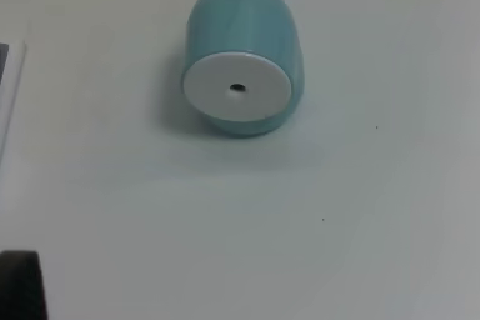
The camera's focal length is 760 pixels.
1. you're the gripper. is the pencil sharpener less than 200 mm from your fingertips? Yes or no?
no
